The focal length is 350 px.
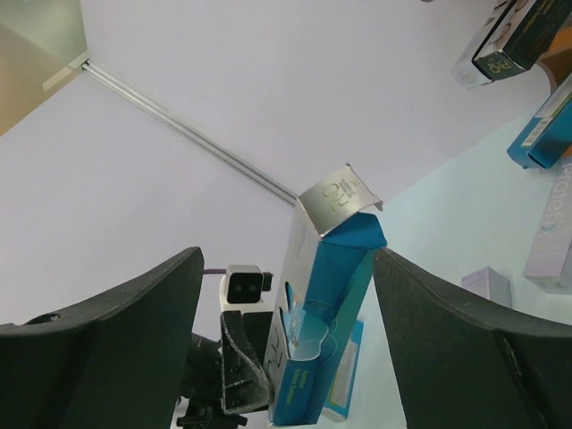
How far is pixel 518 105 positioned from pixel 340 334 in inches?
24.86

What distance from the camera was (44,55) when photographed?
42.95 inches

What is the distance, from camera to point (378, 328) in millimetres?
643

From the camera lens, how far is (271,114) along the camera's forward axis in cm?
87.9

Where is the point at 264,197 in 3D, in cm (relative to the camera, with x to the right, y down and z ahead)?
(-7.8, -6.1, 109.0)

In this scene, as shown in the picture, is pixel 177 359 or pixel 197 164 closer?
pixel 177 359

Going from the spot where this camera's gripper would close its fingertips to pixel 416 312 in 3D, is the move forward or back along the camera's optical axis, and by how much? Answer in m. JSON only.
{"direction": "back", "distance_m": 0.050}

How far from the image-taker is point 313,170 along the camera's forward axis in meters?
0.989

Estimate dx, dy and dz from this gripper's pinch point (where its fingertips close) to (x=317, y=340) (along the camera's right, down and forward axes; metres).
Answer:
(0.020, 0.065, 0.081)

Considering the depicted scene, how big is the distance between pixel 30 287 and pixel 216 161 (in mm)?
562

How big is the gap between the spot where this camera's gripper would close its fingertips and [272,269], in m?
0.876

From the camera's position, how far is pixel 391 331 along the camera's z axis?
12.4cm

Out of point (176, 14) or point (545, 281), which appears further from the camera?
point (176, 14)

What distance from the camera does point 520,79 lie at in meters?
0.605

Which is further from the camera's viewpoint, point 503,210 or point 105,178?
point 105,178

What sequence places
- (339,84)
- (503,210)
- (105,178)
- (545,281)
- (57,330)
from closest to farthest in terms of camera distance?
(57,330)
(545,281)
(503,210)
(339,84)
(105,178)

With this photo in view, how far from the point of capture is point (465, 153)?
29.12 inches

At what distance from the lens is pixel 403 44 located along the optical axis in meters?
0.629

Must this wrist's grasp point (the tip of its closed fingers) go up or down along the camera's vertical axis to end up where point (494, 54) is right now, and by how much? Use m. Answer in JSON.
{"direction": "up", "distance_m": 0.193}

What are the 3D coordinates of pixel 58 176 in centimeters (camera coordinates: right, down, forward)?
(-57.7, -10.0, 86.1)

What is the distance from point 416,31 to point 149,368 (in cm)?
67.9

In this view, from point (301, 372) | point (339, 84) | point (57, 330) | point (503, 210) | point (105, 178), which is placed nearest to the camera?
point (57, 330)

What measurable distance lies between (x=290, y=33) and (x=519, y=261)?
0.570 meters

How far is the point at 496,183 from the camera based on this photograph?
1.874 feet

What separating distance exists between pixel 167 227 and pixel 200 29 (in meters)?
0.490

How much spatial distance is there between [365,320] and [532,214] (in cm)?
36.2

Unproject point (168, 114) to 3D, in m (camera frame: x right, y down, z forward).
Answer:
(-0.350, -0.293, 1.001)
